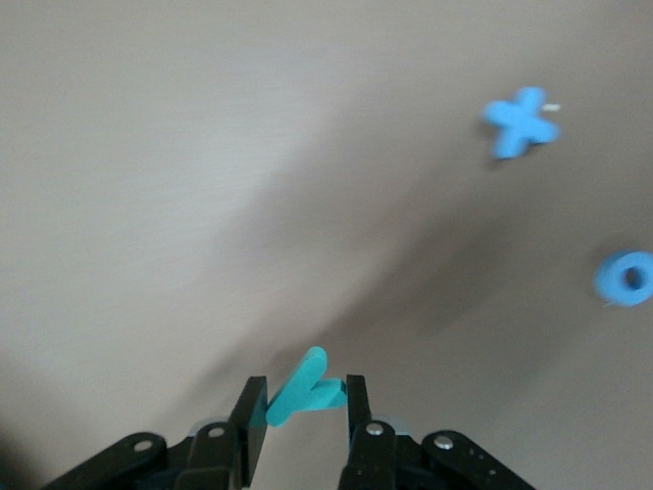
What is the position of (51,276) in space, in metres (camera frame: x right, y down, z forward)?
(-0.129, 0.012, 0.181)

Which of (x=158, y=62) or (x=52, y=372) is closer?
(x=158, y=62)

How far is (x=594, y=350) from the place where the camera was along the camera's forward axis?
19.0 centimetres

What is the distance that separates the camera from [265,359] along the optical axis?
0.19m

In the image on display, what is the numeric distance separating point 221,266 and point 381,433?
0.10 meters

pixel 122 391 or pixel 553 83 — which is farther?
pixel 122 391

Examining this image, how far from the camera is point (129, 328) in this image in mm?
185

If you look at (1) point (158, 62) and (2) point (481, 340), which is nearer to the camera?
(1) point (158, 62)

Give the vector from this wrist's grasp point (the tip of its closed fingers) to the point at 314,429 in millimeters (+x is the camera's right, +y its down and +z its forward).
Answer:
(3, 27, 30)

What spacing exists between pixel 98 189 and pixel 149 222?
1.04 inches

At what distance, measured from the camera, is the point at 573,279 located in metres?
0.18

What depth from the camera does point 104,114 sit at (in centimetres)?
17.0

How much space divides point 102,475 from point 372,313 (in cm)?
12.0

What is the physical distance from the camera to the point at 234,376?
19.0cm

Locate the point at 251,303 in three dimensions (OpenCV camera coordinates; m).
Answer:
(-0.036, 0.025, 0.184)

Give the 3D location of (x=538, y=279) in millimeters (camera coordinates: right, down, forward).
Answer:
(98, 14, 184)

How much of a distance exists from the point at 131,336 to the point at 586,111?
0.758 feet

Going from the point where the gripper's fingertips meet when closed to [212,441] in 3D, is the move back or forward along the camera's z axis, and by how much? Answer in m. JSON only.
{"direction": "back", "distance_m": 0.052}

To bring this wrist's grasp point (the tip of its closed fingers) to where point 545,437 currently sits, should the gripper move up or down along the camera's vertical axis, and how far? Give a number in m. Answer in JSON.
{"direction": "down", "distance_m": 0.032}

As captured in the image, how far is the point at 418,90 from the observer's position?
170 mm

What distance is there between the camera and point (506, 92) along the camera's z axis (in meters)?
0.17

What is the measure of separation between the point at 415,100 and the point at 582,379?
15.6 centimetres

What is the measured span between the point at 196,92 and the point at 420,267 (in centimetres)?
12.6

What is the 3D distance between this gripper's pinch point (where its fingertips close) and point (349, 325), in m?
0.04

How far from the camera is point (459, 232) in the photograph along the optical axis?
0.591ft
